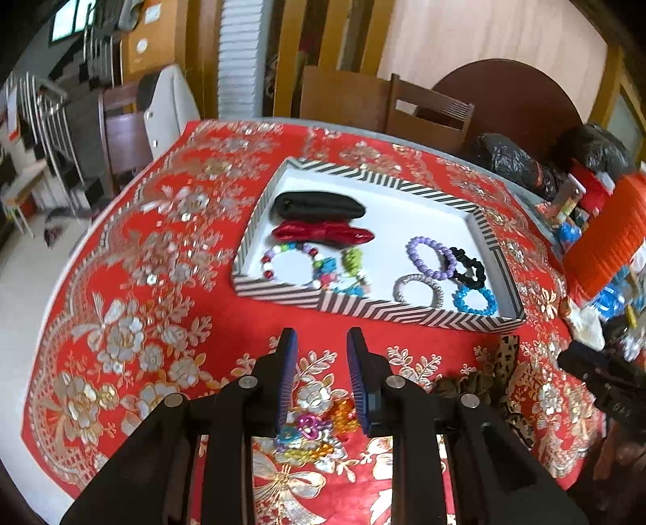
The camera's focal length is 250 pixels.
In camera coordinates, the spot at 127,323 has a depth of 0.188 metres.
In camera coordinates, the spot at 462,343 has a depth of 0.234 metres.
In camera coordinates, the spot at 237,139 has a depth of 0.458 metres.
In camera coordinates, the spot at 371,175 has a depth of 0.354 metres.
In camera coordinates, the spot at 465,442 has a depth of 0.050 metres.
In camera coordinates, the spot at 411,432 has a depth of 0.054 metres.
